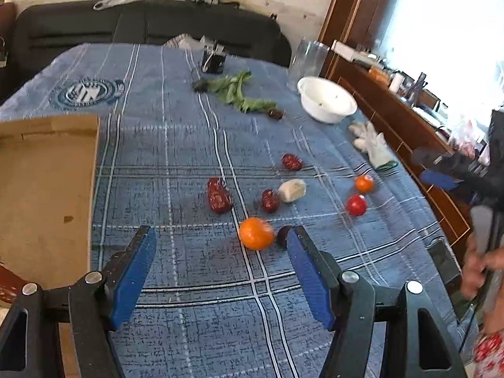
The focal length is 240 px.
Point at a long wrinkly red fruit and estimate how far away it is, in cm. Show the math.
Location: (219, 195)
Edge pixels: (214, 177), (223, 213)
Apparent span = √((223 − 214)² + (213 − 177)²) = 37 px
Real span ≈ 4.2 cm
Distance from the camera = focal length × real span / apparent span = 240 × 4.2 / 37 = 27.2 cm
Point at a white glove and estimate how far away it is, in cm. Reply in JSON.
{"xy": [372, 143], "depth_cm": 43.7}
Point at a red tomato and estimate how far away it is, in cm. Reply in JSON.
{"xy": [357, 204], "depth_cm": 29.4}
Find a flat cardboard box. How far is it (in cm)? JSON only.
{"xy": [30, 185], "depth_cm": 21.3}
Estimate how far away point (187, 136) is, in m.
0.343
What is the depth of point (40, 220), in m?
0.188
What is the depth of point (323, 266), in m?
0.079
